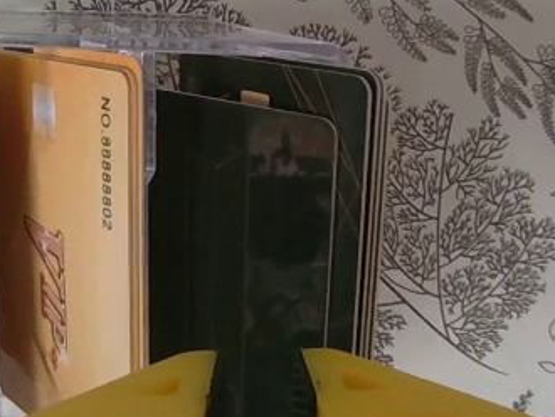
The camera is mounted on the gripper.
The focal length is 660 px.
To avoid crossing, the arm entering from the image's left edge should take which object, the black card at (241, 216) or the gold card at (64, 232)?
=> The gold card.
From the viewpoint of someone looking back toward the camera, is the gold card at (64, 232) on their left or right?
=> Right.
